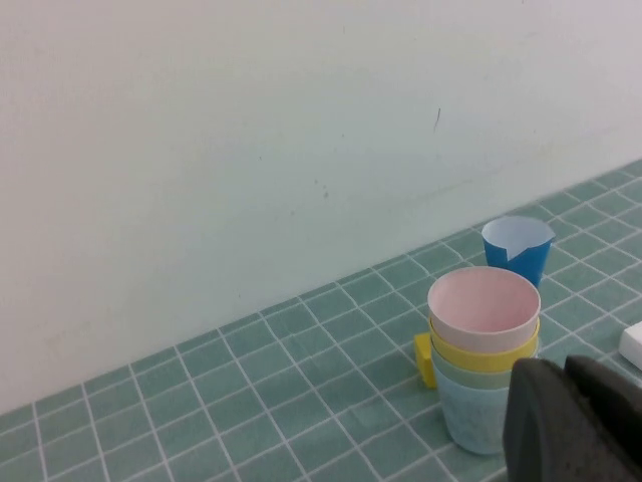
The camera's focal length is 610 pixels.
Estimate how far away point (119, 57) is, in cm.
51.7
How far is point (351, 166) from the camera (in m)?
0.67
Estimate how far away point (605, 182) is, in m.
0.84
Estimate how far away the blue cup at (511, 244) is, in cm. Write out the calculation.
Actual size ≈ 5.4 cm
Edges: (482, 235), (546, 256)
Apparent size = √((546 - 482)² + (256 - 235)²) = 67 px
Depth = focal length × actual size / apparent size = 610 × 5.4 / 67 = 49.2 cm
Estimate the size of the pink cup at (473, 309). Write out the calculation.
Actual size ≈ 7.5 cm
Edges: (429, 309), (539, 309)
Apparent size = 539 - 429 = 110 px
